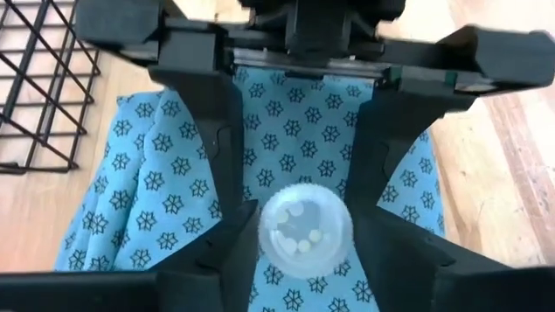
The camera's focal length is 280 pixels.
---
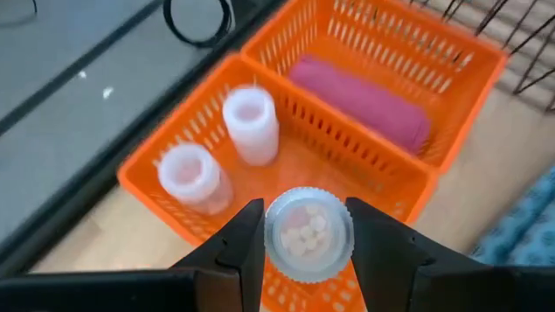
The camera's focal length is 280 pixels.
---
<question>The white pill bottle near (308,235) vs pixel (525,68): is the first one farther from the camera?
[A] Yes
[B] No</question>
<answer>B</answer>
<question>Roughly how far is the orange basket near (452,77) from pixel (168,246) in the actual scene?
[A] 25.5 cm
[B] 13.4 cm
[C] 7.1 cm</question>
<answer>A</answer>
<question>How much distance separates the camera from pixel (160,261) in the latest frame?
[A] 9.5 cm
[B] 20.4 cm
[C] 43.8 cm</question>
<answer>B</answer>
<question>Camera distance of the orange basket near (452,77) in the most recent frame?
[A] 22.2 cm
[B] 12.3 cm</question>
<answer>A</answer>
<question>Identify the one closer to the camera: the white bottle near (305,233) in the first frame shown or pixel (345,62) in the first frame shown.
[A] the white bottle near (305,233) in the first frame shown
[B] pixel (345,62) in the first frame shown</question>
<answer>A</answer>
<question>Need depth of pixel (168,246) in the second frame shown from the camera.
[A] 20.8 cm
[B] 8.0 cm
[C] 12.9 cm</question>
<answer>A</answer>
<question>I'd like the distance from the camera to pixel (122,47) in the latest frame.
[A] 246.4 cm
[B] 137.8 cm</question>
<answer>B</answer>
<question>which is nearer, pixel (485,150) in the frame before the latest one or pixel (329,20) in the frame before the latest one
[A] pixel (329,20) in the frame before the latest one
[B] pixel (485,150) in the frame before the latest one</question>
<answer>A</answer>
